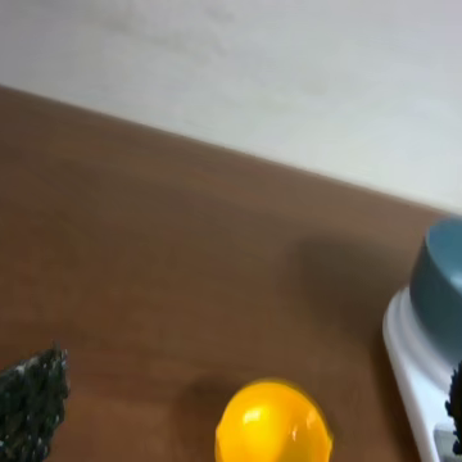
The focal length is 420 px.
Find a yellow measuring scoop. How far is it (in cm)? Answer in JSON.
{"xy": [272, 430], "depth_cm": 25.1}
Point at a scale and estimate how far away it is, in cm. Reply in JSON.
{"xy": [424, 371], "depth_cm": 32.2}
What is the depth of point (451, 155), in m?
0.630
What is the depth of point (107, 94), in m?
0.574
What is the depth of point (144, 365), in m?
0.282
